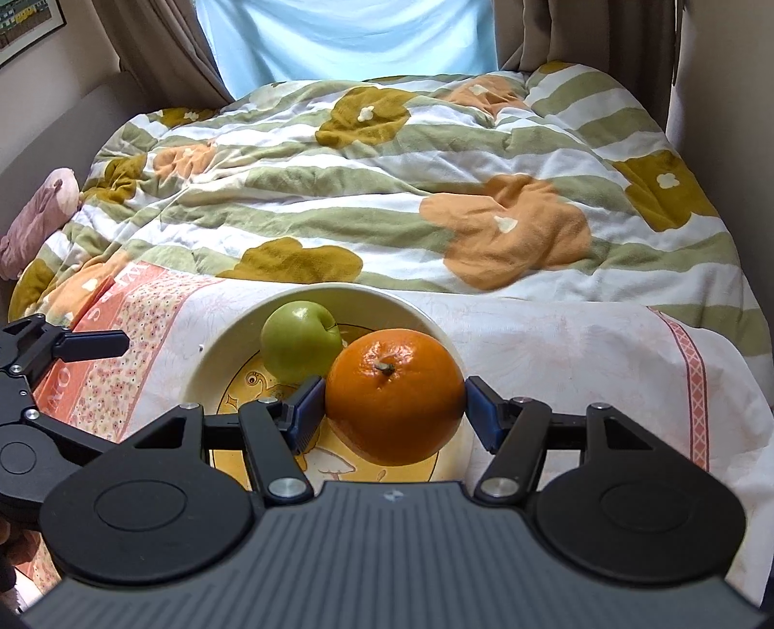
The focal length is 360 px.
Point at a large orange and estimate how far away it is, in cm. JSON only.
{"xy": [393, 387], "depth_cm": 12.1}
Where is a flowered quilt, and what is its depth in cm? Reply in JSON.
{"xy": [541, 184], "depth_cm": 59.2}
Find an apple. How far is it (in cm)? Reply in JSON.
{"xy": [302, 343], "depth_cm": 21.9}
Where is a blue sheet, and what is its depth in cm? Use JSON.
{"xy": [261, 42], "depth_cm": 116.5}
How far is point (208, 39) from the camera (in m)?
1.09
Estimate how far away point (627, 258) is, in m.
0.47
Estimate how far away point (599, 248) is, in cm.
50.0
